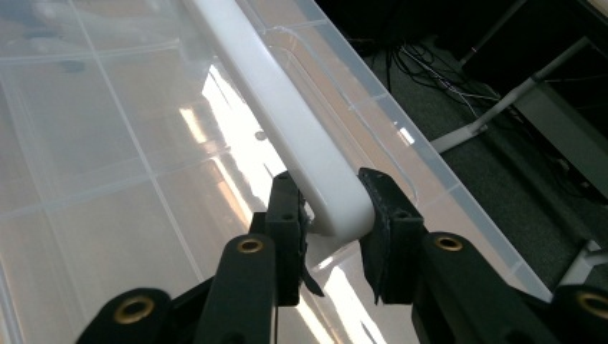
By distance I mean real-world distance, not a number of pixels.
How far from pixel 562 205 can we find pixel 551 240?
259 mm

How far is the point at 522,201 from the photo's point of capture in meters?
1.468

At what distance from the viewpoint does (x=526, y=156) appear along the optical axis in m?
1.650

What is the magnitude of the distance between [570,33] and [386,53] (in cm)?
82.3

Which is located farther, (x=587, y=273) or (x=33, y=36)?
(x=587, y=273)

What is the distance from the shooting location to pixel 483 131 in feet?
5.377

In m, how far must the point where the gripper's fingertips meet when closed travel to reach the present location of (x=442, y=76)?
1.884

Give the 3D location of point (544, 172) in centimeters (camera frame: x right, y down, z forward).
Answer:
(127.0, 0.4, 163.1)

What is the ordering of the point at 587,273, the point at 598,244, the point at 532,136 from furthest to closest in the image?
1. the point at 532,136
2. the point at 598,244
3. the point at 587,273

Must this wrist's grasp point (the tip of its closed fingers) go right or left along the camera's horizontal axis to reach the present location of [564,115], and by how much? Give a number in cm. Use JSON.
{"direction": "right", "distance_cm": 105.6}

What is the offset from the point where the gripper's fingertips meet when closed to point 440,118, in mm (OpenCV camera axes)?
(685, -278, 1456)

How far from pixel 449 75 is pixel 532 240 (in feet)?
3.174

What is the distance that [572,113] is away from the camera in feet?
4.139

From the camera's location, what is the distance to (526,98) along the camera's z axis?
1.337m

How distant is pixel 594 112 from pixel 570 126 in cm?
23.0

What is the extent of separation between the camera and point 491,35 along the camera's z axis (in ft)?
5.476

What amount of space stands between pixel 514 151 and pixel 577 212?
1.360 ft

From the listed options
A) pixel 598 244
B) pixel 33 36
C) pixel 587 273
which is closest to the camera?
pixel 33 36

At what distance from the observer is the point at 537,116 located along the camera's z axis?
1343 mm

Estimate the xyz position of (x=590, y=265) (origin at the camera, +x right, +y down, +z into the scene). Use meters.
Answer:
(1.240, 0.406, 1.341)

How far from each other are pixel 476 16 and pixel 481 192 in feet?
3.306

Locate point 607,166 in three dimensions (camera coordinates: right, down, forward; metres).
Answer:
(1.200, -0.020, 1.224)

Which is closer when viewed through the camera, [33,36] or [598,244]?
[33,36]

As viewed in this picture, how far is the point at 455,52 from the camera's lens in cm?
187.4

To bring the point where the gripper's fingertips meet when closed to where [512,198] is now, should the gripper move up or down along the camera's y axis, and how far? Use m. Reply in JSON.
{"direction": "down", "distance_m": 0.118}

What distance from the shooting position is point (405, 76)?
1645 mm
